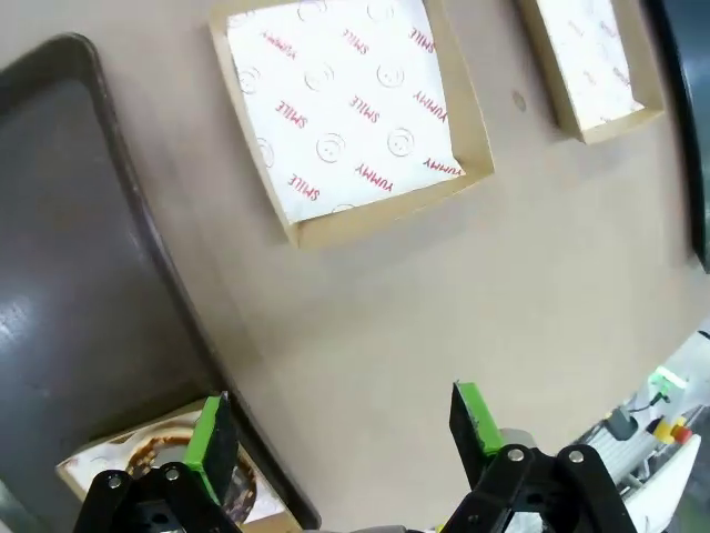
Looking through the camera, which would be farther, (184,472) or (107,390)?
(107,390)

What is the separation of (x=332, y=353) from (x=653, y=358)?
39.7 centimetres

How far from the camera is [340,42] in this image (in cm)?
21.7

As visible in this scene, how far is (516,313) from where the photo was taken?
29.9 centimetres

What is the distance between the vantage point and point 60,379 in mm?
214

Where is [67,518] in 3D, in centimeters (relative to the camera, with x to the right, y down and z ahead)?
(-25.2, 21.7, 23.8)

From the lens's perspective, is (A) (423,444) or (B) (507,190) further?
(A) (423,444)

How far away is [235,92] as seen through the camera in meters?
0.191

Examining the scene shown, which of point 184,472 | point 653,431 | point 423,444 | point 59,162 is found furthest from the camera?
point 653,431

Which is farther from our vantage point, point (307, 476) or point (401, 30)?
point (307, 476)

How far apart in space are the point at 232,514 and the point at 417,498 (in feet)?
0.563

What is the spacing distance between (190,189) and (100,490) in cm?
17.9

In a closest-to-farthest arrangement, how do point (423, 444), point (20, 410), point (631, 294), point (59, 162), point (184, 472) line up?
point (184, 472), point (59, 162), point (20, 410), point (423, 444), point (631, 294)

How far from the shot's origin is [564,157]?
0.916 ft

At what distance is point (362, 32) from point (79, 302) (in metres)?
0.242

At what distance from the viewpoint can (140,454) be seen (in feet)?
0.696

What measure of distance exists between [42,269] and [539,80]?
1.213ft

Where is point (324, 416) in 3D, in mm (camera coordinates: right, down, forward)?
(-21, 105, 275)

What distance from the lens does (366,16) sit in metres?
0.216

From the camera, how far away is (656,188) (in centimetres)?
31.9

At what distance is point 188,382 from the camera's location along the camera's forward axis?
0.783 ft

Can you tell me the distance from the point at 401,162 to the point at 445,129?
0.125 feet

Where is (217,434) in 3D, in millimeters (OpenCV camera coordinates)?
(-42, 50, 112)
